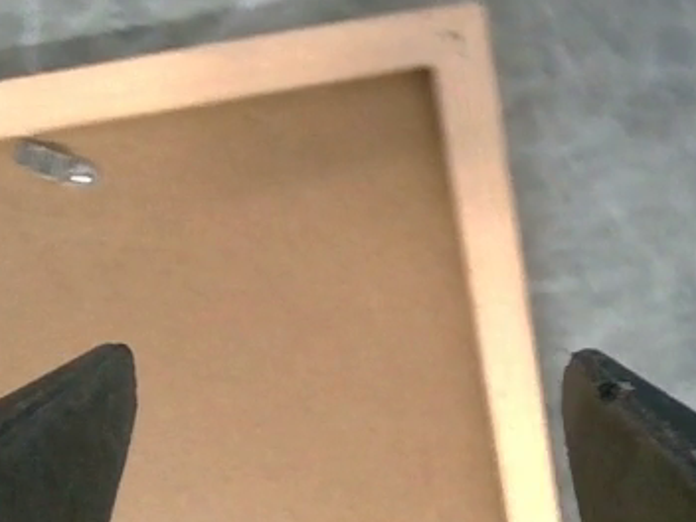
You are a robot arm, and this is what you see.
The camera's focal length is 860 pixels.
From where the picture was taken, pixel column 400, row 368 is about 256 mm away.
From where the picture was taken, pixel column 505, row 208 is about 238 mm away.
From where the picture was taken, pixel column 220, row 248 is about 249 mm away.
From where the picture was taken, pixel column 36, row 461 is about 107 mm away.
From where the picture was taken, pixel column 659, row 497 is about 95 mm away.
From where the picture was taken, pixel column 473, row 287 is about 244 mm away.
